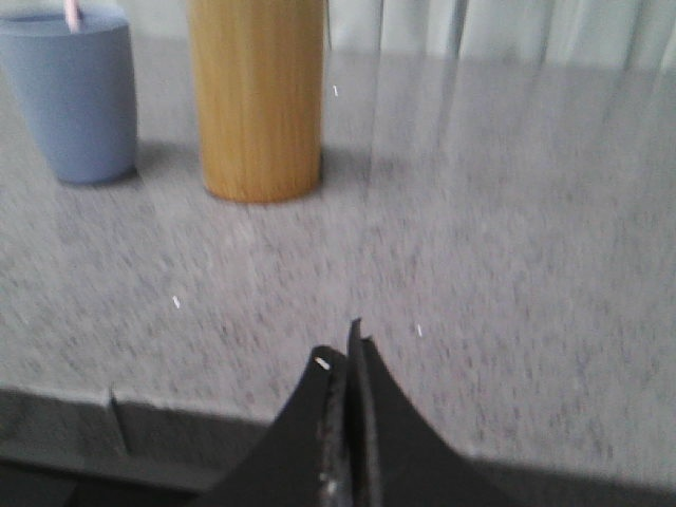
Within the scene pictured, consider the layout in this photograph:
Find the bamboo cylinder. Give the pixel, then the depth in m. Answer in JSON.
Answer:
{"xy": [256, 100], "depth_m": 0.294}

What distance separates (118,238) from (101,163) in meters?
0.07

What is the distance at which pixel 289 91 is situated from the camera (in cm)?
29.8

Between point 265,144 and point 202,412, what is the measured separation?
0.17 meters

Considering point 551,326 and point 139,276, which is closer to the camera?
point 551,326

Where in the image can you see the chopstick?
(73,14)

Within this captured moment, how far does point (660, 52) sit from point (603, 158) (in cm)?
37.0

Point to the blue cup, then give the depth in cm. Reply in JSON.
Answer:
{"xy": [73, 100], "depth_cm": 31.0}

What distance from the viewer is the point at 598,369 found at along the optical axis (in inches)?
8.62

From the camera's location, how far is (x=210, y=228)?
1.001 ft

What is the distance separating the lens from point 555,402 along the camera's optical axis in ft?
0.67

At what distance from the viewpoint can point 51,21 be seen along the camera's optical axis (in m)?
0.34

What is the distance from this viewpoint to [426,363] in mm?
219

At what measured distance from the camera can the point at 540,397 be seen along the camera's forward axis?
20.5 cm

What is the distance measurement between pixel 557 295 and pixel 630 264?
2.24 inches

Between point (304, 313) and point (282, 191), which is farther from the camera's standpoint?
point (282, 191)

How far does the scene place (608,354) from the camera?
0.745 feet

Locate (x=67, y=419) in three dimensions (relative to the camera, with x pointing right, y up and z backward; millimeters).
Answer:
(-105, -70, -206)

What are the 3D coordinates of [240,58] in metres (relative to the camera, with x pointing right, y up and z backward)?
(-0.051, 0.098, -0.281)

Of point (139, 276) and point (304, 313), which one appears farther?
point (139, 276)
